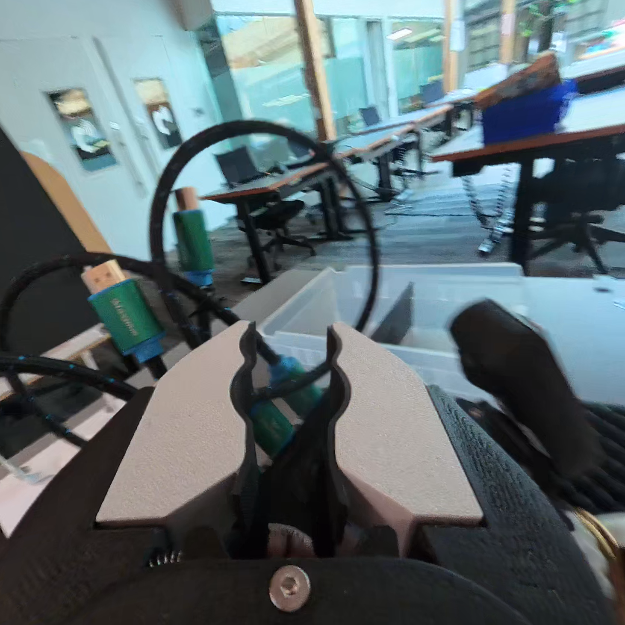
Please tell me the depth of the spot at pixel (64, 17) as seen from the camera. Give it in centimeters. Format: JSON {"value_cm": 389.7}
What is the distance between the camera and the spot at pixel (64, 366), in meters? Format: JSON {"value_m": 0.115}
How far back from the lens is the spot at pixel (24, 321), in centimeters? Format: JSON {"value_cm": 37.7}
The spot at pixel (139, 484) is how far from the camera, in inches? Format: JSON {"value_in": 2.5}
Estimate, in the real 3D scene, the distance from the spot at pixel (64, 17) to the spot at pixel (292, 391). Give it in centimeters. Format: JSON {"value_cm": 551.9}
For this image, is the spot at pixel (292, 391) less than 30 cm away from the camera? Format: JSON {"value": true}
